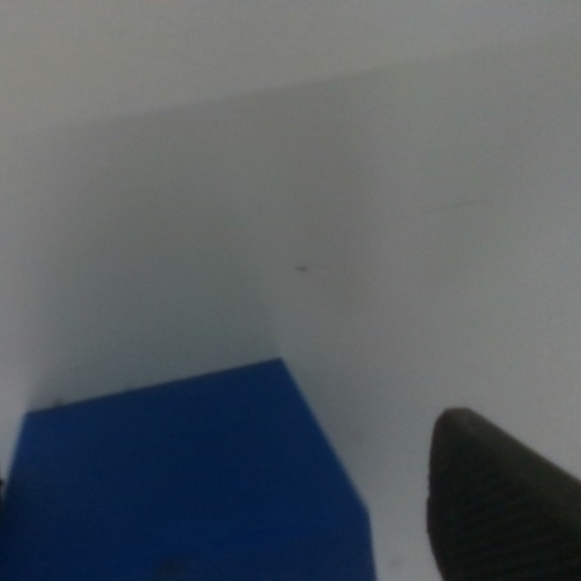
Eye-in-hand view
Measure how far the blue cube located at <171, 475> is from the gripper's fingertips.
0.008 m
